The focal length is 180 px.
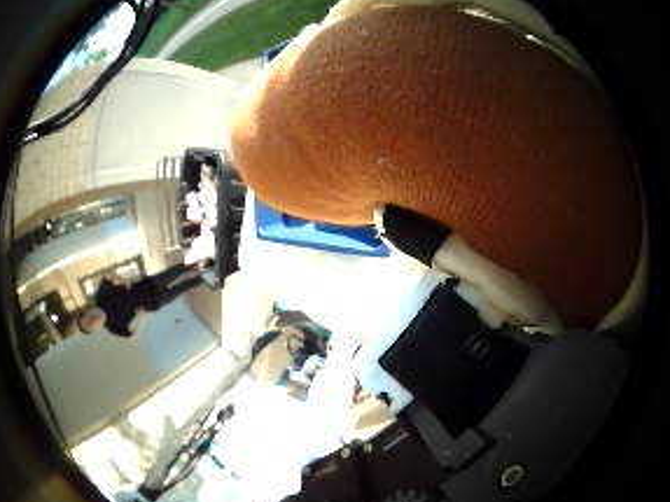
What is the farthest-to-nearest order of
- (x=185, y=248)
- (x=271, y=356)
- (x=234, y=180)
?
1. (x=271, y=356)
2. (x=185, y=248)
3. (x=234, y=180)

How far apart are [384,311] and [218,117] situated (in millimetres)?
1634

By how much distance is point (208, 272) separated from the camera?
0.672 metres

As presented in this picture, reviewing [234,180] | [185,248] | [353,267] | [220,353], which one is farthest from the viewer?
[220,353]

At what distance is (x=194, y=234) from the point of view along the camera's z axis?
750 millimetres

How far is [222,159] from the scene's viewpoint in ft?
1.420

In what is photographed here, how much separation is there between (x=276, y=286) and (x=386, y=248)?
13.45 inches

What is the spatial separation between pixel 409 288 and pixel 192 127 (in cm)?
157.3

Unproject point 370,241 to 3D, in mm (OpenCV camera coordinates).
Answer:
(53, -14, 265)

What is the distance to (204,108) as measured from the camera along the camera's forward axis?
83.1cm

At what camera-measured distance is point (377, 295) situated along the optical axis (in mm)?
361

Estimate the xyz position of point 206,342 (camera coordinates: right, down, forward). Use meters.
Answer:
(-2.352, 1.701, 2.550)

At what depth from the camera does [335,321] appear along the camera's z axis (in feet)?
1.381

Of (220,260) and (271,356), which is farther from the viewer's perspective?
(271,356)

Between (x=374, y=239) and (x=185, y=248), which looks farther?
(x=185, y=248)

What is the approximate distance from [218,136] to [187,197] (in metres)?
0.858

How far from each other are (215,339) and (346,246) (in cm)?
373.6

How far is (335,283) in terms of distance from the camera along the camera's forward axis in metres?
0.393

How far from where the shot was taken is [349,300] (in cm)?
39.1

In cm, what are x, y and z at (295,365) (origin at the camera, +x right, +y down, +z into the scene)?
(-17.2, 51.4, 69.5)

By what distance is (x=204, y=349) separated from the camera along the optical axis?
7.975 feet

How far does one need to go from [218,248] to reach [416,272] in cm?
60.5

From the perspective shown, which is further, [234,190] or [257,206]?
[234,190]
